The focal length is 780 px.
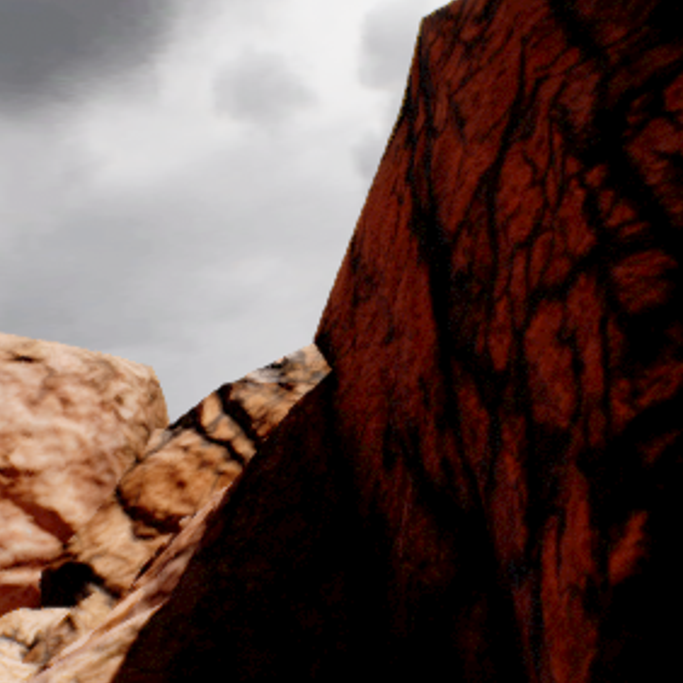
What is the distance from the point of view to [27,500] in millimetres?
36831

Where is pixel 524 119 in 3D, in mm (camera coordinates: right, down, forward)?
(1924, -2360, 8504)

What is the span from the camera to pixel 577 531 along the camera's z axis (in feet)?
19.4

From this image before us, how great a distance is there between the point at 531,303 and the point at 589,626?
2.96 m

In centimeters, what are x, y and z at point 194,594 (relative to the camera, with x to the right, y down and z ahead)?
(-217, 372, 1117)

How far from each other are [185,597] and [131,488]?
95.6ft

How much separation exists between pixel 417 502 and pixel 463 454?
1.68m

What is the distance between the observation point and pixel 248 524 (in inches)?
472

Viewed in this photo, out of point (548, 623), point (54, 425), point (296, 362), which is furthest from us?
point (296, 362)

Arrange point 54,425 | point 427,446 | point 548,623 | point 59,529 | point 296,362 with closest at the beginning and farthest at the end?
point 548,623 < point 427,446 < point 59,529 < point 54,425 < point 296,362

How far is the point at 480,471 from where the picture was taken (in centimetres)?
811

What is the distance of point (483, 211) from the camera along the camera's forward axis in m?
8.79

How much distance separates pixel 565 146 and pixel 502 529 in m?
3.57

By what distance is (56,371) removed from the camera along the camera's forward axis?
135 feet

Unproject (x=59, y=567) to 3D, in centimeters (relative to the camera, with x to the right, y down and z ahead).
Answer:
(-1335, 1070, 3543)

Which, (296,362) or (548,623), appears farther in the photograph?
(296,362)

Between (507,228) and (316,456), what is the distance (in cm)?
585

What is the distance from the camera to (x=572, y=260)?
6.83 m

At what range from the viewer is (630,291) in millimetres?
5901

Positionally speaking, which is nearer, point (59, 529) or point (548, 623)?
point (548, 623)

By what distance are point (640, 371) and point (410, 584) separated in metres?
5.36

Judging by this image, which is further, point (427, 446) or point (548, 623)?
point (427, 446)

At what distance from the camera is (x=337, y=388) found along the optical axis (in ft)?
43.5
